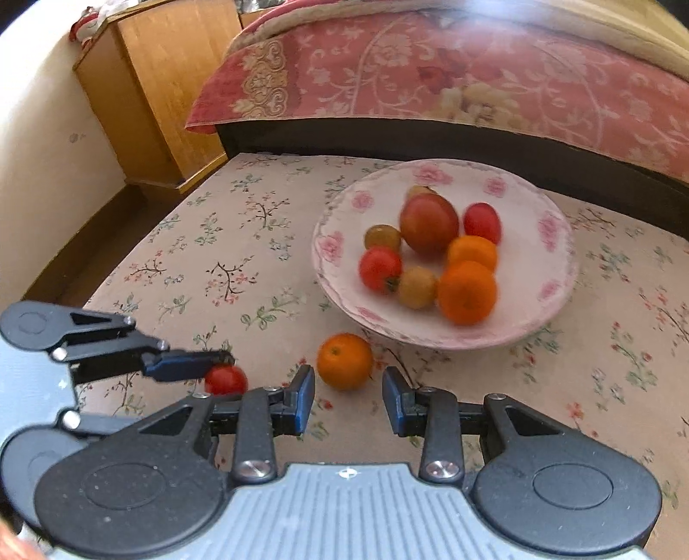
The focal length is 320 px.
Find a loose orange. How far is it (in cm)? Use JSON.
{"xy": [345, 361], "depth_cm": 16.4}
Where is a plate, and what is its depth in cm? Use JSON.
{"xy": [556, 241], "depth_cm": 18.1}
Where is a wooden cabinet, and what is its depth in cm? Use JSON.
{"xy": [164, 86], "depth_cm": 54.1}
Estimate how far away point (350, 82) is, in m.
0.28
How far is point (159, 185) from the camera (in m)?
0.76
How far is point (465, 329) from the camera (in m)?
0.17
